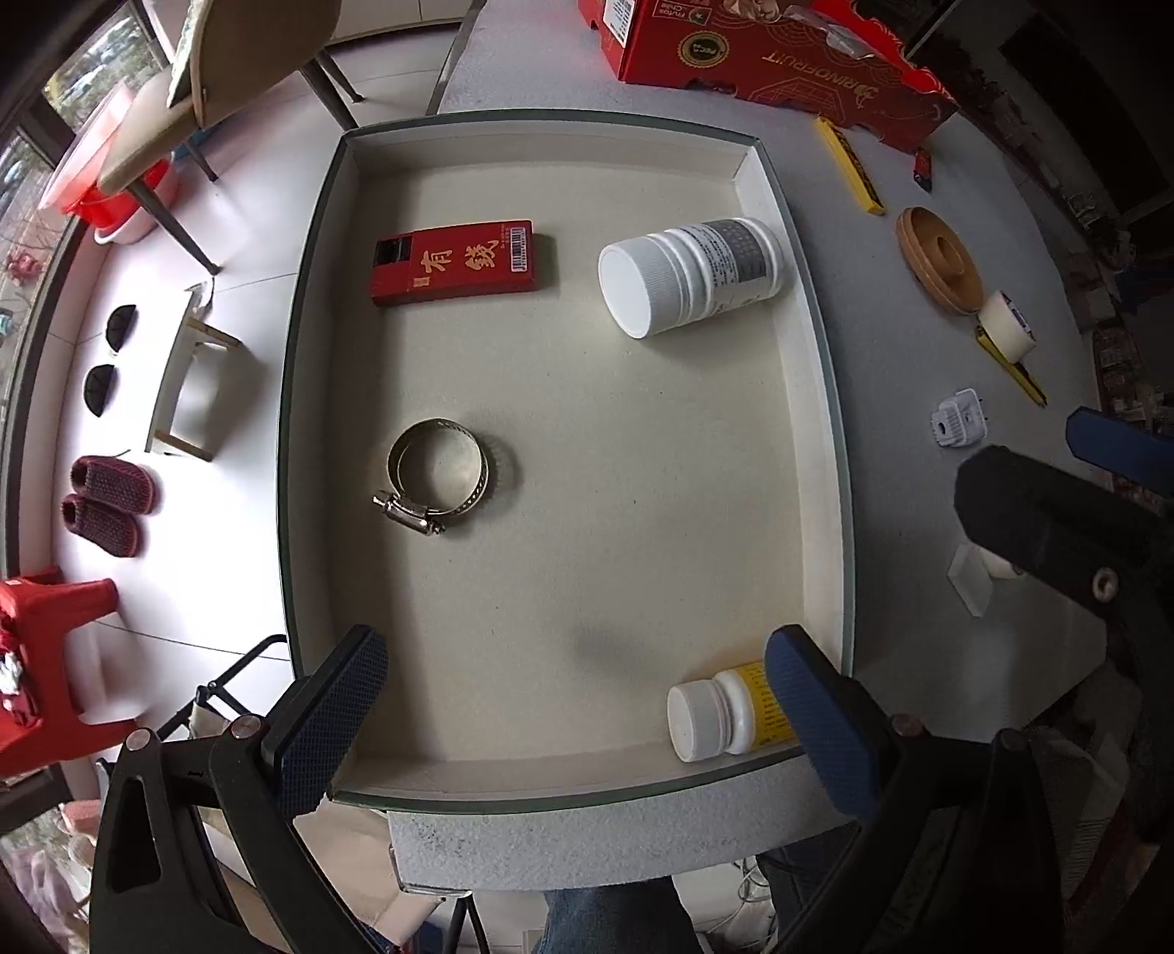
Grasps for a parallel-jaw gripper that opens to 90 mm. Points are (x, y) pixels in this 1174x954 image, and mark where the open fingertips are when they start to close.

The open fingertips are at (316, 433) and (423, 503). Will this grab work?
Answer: No

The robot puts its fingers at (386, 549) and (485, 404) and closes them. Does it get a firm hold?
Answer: Yes

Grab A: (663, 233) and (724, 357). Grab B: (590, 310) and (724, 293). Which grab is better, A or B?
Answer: A

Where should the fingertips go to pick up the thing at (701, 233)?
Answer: [[663, 222], [733, 370]]

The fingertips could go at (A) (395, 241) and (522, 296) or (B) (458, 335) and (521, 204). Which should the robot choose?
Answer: B

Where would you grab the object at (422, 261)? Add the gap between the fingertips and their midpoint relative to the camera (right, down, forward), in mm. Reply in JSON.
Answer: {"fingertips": [[451, 321], [454, 218]], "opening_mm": 55, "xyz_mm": [-52, -99, 168]}

